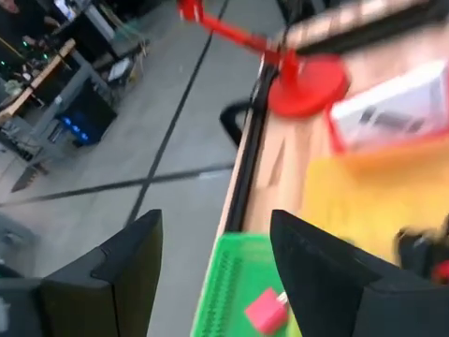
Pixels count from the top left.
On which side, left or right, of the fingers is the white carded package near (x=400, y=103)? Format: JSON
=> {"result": "right"}
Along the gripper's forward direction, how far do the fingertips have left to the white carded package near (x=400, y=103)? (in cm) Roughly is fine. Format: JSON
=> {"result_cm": 26}
